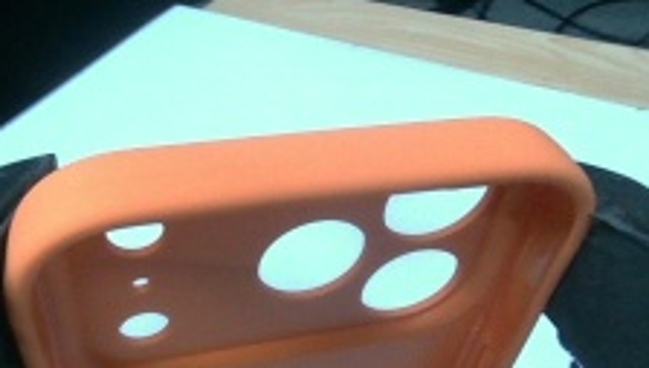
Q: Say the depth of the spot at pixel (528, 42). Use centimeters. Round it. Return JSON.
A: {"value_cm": 51}
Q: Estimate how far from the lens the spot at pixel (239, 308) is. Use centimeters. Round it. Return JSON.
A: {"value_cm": 9}
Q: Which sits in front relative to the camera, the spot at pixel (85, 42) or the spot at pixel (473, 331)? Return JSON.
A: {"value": "spot at pixel (473, 331)"}
